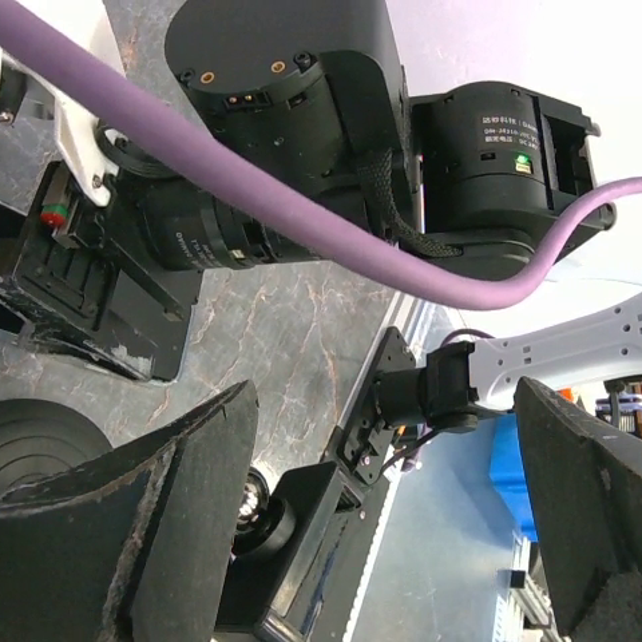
Measured from the fingertips, the stand near [270, 523] is nine centimetres away.
